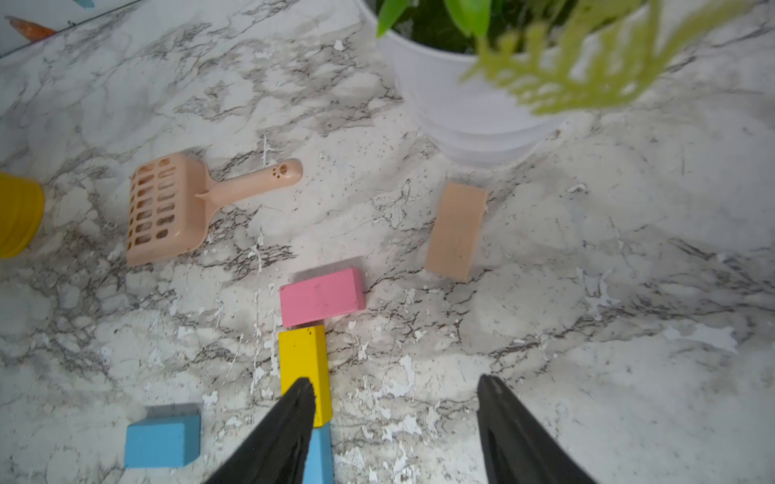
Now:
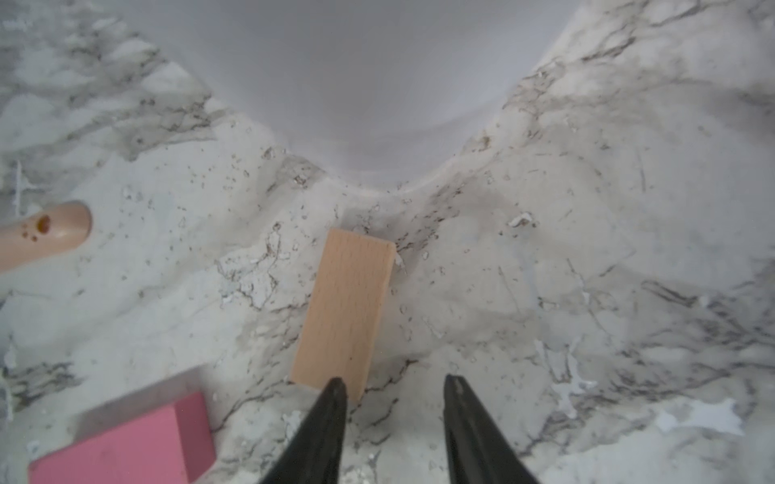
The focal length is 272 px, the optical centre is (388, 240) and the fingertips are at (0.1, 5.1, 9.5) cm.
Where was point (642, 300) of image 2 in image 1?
[667, 251]
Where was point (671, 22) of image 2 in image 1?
[732, 44]
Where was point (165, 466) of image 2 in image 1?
[346, 297]
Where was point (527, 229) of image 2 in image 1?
[581, 195]
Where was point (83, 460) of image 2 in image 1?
[305, 288]
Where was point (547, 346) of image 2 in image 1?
[585, 272]
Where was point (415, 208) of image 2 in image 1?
[500, 175]
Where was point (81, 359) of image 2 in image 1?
[295, 245]
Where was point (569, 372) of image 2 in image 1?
[599, 291]
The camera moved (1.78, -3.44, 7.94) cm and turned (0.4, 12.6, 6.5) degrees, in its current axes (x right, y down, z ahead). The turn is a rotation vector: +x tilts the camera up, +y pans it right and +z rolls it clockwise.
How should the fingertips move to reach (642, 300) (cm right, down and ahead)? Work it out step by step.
In image 1: (667, 251)
Lens distortion: small
With the camera's turn undone = (667, 251) rotated by (-0.4, -12.6, -6.5) degrees = (565, 228)
Parallax in x = 565 - 642 = -77 px
Pixels from centre = 565 - 388 = 177 px
Depth = (focal length * move right - pixels from centre * move ahead) / parallax = (272 * 1.78 - 177 * 7.94) / (-77) = (484.16 - 1405.38) / (-77) = -921.22 / (-77) = 12.0 cm
Right of the camera = (x - centre x) * depth / focal length = (642 - 388) * 12.0 / 272 = 11.2 cm
Down from the camera = (y - centre y) * depth / focal length = (300 - 240) * 12.0 / 272 = 2.6 cm
From the fingertips = (right, down, depth) - fingertips = (11.2, 2.6, 12.0) - (0.1, 5.1, 9.5) = (11.1, -2.5, 2.5) cm
Between the fingers? no
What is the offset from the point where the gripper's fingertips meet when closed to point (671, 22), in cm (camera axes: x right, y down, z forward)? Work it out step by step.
In image 1: (732, 44)
Lens distortion: small
With the camera's turn undone = (732, 44) rotated by (-0.4, -12.6, -6.5) degrees = (590, 57)
Parallax in x = 590 - 671 = -81 px
Pixels from centre = 590 - 388 = 202 px
Depth = (focal length * move right - pixels from centre * move ahead) / parallax = (272 * 1.78 - 202 * 7.94) / (-81) = (484.16 - 1603.88) / (-81) = -1119.72 / (-81) = 13.8 cm
Right of the camera: about 14.4 cm
Down from the camera: about -10.4 cm
From the fingertips = (right, down, depth) - fingertips = (14.4, -10.4, 13.8) - (0.1, 5.1, 9.5) = (14.3, -15.5, 4.3) cm
Between the fingers? no
